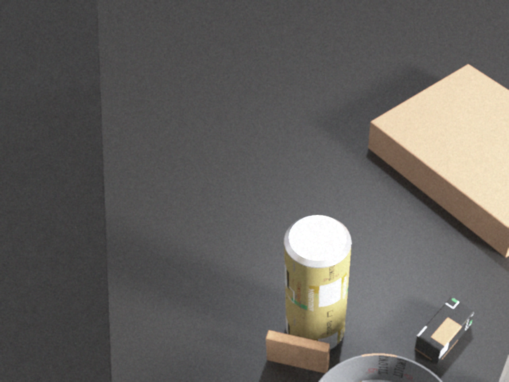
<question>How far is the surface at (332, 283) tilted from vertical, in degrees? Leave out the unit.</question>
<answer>0</answer>
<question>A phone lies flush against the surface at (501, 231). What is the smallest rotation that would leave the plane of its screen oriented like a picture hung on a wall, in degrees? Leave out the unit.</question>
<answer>0</answer>
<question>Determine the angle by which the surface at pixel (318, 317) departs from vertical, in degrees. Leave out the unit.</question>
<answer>0</answer>
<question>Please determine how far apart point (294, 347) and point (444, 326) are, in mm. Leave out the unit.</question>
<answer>135</answer>
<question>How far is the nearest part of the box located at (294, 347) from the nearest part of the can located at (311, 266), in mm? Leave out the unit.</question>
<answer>6</answer>
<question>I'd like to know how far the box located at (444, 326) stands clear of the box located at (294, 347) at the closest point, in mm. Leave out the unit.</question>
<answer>78</answer>
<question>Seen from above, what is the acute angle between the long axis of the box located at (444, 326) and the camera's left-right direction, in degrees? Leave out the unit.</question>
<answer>48</answer>
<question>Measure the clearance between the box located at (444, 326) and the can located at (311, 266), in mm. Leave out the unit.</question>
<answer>63</answer>
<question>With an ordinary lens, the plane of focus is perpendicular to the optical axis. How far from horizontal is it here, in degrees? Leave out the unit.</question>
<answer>42</answer>
